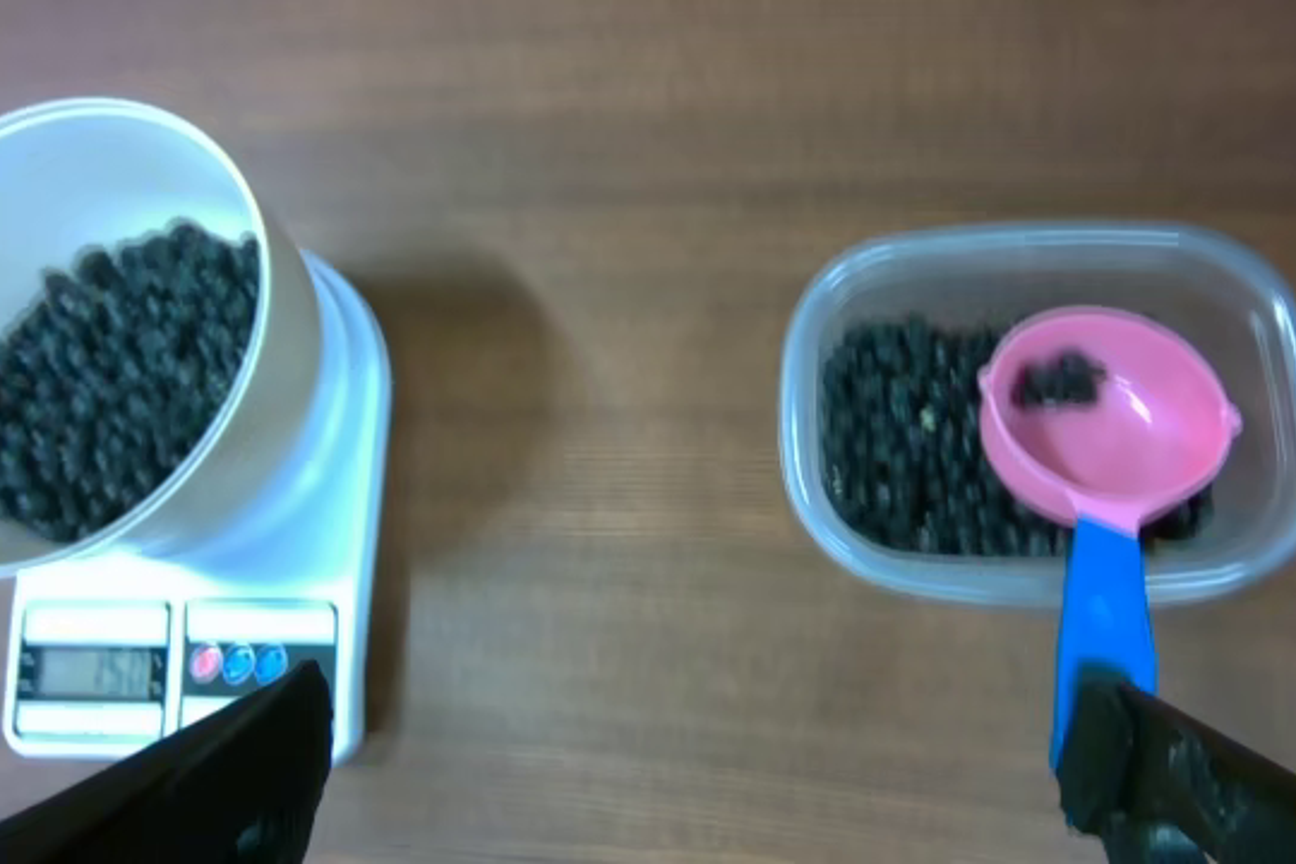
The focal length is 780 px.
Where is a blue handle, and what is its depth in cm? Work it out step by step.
Pixel: (1105, 620)
Edges: (1060, 644), (1153, 650)
Size in the image = sqrt((1153 - 1060)^2 + (650 - 644)^2) = 93 px
Real size ≈ 2.4 cm
Distance from the camera = focal length * real size / size in the image = 780 * 2.4 / 93 = 20.1 cm
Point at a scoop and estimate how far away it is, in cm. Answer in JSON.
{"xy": [1110, 459], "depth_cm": 27.6}
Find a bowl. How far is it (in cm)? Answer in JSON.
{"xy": [970, 277], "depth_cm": 26.8}
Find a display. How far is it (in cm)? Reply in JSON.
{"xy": [106, 673], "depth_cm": 31.2}
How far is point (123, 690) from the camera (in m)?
0.31
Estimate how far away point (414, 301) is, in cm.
35.6
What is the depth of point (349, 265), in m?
0.36
